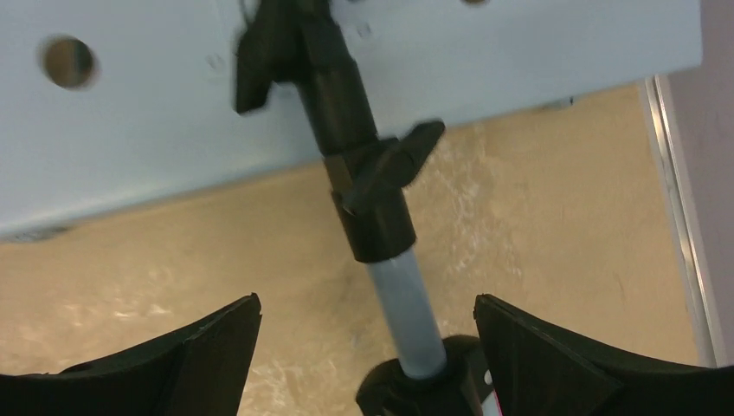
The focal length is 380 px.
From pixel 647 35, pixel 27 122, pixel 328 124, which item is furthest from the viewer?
pixel 647 35

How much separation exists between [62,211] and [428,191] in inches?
6.72

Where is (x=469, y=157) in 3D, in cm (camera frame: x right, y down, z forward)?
(5.7, -3.2, 22.2)

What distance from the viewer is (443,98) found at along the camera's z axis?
0.553ft

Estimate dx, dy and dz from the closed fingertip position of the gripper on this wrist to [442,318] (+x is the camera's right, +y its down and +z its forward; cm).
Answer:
(4.4, 2.8, 8.0)

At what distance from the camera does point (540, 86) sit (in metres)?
0.178

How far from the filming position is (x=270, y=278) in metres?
0.210

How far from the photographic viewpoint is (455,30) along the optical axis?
0.534ft

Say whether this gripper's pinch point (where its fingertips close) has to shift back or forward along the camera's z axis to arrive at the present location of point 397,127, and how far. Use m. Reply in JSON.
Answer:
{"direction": "forward", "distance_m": 0.021}

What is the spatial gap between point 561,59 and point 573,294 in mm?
144

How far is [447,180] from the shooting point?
8.68 inches

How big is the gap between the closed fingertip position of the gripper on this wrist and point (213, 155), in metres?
0.087

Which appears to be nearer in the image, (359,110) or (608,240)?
(359,110)

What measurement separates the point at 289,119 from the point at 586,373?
13.3 centimetres

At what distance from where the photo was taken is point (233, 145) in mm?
154

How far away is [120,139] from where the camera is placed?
14.4cm

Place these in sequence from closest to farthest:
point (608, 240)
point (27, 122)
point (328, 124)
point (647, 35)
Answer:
point (328, 124) → point (27, 122) → point (647, 35) → point (608, 240)

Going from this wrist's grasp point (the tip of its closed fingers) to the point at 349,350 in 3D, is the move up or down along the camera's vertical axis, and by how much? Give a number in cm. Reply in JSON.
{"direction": "down", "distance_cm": 4.5}

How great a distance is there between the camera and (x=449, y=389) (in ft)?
0.456

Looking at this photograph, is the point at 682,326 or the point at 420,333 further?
the point at 682,326

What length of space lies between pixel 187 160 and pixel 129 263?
87 mm

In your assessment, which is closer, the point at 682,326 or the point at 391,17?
the point at 391,17

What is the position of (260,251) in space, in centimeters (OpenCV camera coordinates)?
(-6.2, 2.2, 20.8)

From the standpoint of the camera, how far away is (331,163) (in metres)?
0.119

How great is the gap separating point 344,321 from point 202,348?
0.426 ft

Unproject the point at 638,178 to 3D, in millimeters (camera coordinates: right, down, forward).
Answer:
(170, -22, 239)
